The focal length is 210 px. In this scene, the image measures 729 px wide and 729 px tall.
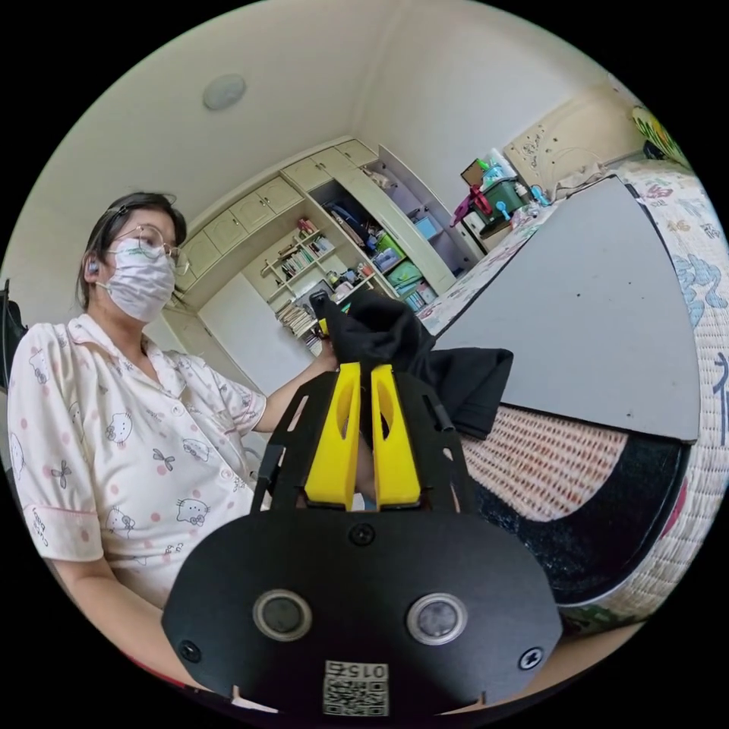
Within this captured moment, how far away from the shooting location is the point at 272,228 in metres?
3.27

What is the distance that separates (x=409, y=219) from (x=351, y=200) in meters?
1.15

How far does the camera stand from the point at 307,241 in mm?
3726

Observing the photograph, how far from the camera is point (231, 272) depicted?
11.780ft

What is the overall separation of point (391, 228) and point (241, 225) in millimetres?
2680

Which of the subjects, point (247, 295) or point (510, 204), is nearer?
point (510, 204)

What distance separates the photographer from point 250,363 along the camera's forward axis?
4.11 metres

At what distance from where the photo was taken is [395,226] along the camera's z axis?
3286mm

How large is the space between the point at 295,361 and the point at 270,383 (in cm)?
70.9

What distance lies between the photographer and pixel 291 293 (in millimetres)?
3924

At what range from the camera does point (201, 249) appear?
2822mm

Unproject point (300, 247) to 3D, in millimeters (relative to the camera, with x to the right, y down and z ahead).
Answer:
(-1296, -2444, 3716)

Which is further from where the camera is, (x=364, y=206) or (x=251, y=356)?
(x=251, y=356)

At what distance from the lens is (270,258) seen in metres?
3.81

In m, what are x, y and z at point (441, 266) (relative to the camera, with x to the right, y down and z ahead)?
(1.397, -1.960, 3.560)

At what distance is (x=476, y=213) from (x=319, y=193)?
2791mm

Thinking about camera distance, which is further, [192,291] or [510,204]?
[192,291]

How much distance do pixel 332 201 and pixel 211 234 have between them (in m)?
2.35

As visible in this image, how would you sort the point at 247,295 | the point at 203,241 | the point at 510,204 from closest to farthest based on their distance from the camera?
1. the point at 510,204
2. the point at 203,241
3. the point at 247,295

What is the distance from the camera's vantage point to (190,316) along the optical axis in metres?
3.40

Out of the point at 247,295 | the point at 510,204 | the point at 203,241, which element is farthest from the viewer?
the point at 247,295

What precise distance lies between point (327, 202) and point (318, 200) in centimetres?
20.7

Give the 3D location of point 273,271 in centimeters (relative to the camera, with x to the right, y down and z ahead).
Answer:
(-184.7, -201.1, 380.1)
